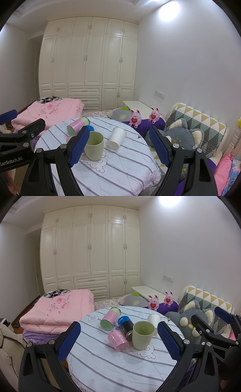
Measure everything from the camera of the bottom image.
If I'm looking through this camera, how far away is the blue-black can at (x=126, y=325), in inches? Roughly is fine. 15 in
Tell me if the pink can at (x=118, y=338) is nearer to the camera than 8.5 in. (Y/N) N
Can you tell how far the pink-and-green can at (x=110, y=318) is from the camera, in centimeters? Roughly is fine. 43 cm
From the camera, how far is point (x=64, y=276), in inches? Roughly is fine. 69 in
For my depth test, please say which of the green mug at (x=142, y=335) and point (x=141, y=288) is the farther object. Point (x=141, y=288)
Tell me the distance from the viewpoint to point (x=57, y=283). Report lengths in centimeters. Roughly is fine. 174 cm
